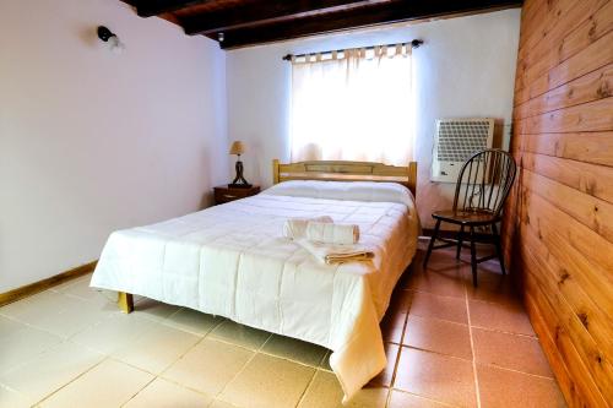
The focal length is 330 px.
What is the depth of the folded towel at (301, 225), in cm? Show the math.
Edge pixels: (285, 225), (333, 222)
Physical span ≈ 26.6 cm
Span in the image = √((333 - 285)² + (225 - 222)²) = 48 px
Depth = focal length · physical span / span in the image = 330 · 26.6 / 48 = 182.9 cm
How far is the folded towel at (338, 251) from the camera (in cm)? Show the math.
Edge pixels: (294, 241), (374, 253)
Physical span ≈ 38.2 cm
Span in the image = √((374 - 294)² + (253 - 241)²) = 81 px
Depth = focal length · physical span / span in the image = 330 · 38.2 / 81 = 155.6 cm
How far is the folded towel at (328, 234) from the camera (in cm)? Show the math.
Edge pixels: (305, 231), (359, 235)
Physical span ≈ 28.9 cm
Span in the image = √((359 - 305)² + (235 - 231)²) = 54 px
Depth = focal length · physical span / span in the image = 330 · 28.9 / 54 = 176.6 cm
